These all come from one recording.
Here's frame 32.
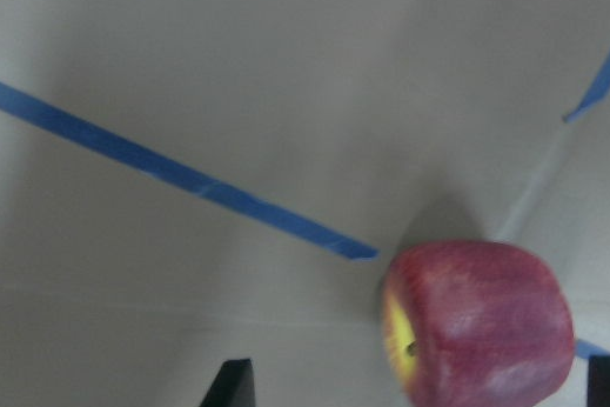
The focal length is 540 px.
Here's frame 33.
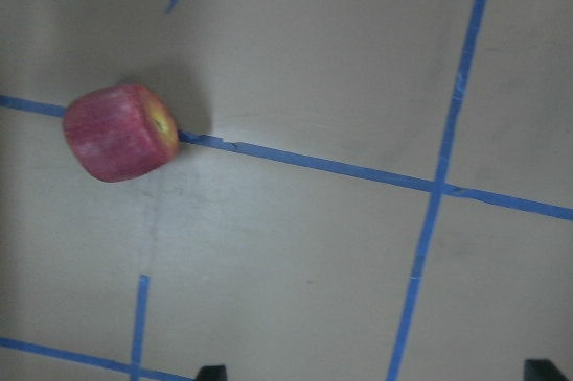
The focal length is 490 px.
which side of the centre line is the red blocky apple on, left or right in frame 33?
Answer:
left
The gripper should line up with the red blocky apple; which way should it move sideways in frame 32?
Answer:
right
